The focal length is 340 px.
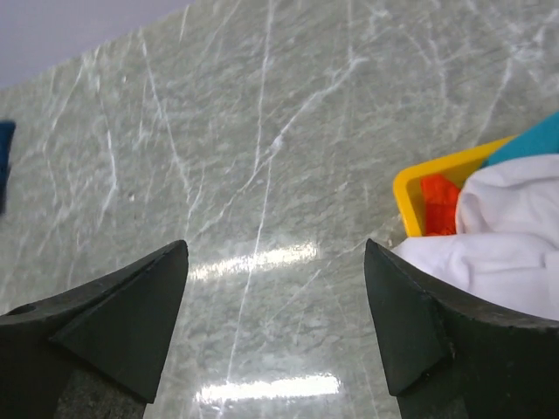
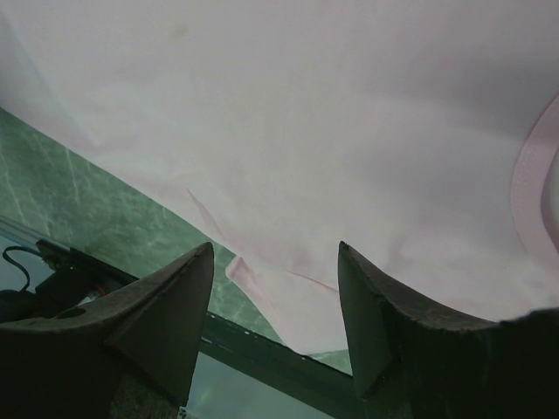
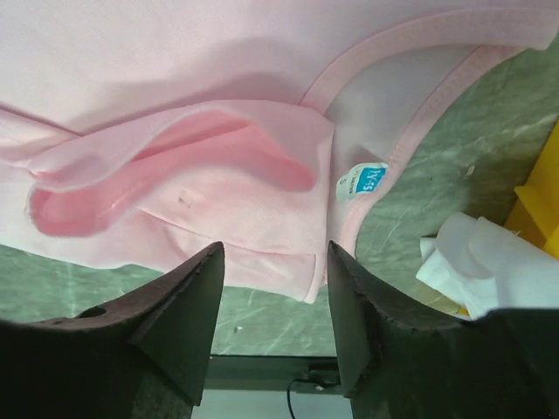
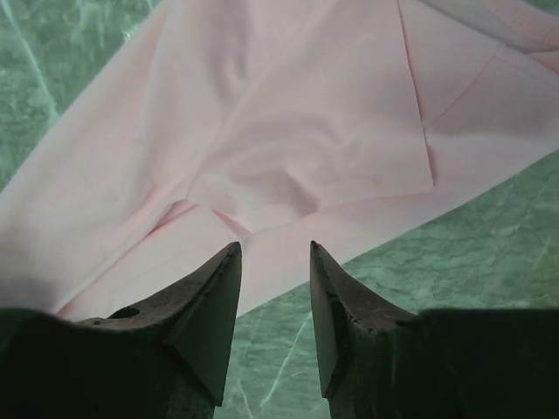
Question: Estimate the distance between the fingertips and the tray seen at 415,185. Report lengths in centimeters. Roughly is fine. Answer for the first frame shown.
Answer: 22

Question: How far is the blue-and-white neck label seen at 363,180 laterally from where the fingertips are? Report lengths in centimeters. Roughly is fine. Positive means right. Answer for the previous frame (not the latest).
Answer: +5

